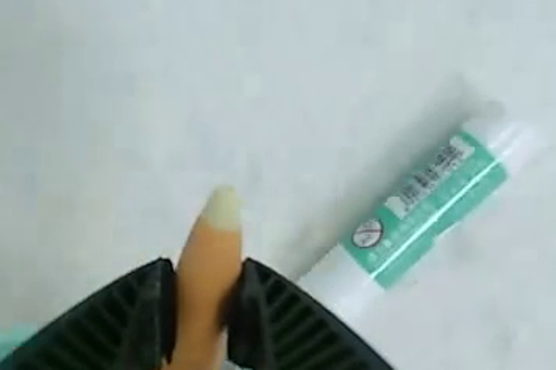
- width of the green label in scene: 2 centimetres.
- the green label measured length: 5 centimetres.
